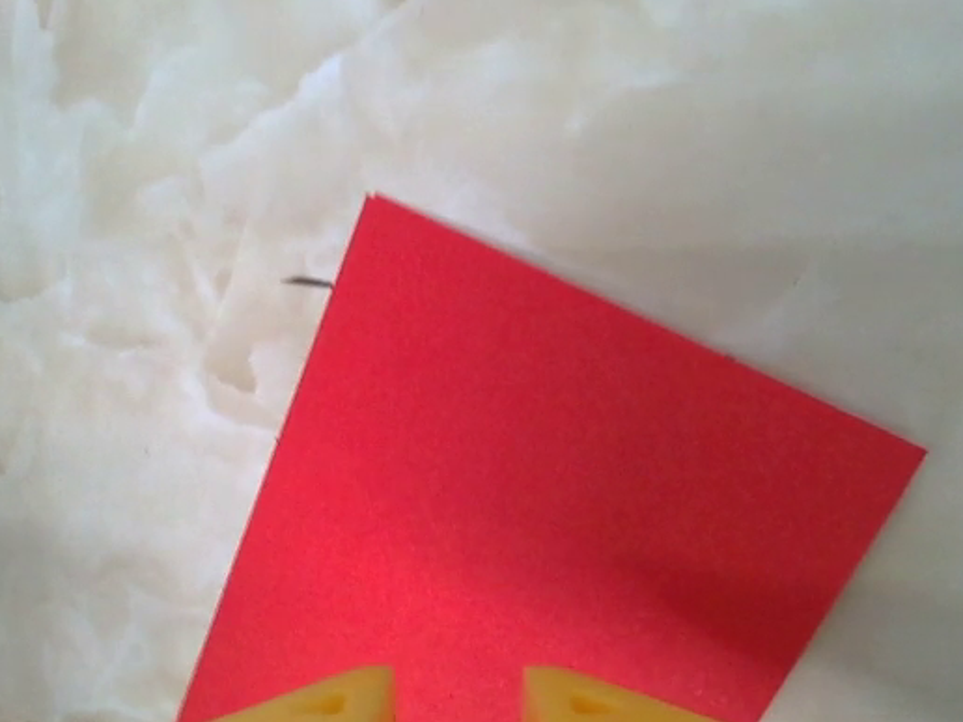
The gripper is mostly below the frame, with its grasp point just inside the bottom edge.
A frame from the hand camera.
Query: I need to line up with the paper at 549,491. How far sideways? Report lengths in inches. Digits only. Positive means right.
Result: 0.6
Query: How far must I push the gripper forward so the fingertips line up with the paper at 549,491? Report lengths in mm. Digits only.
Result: 34
